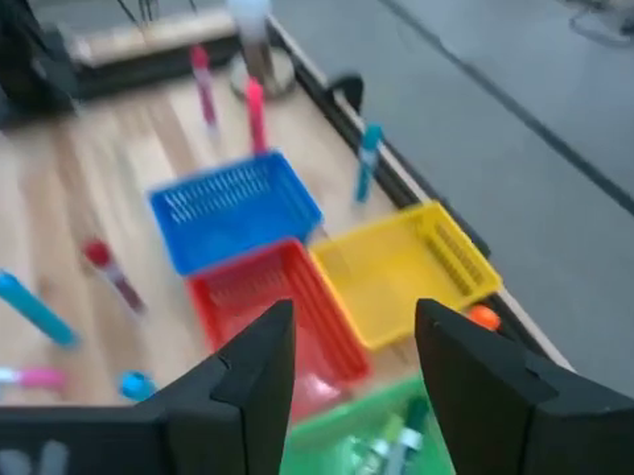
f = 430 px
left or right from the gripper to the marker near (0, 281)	left
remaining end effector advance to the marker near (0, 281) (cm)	18.3
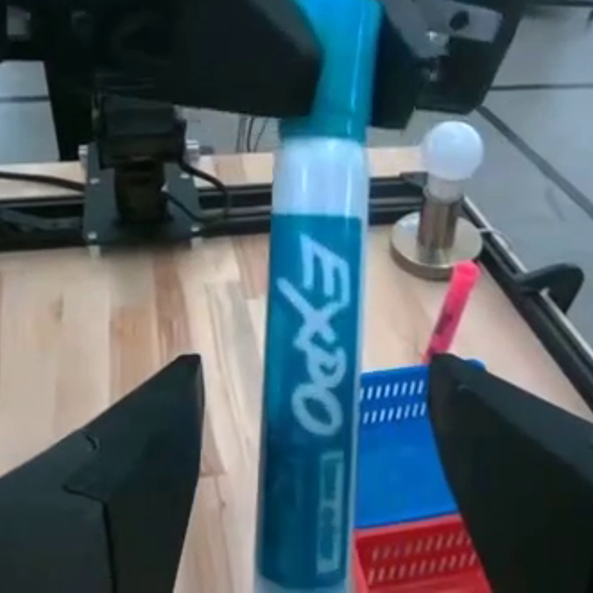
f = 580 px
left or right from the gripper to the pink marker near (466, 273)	right
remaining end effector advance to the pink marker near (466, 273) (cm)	32.1
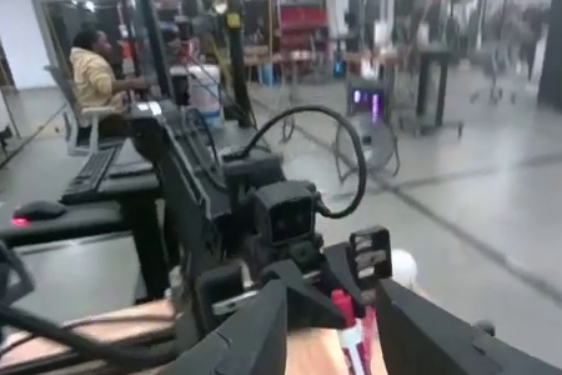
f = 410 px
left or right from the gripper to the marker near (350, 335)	right
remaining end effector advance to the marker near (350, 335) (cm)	16.3
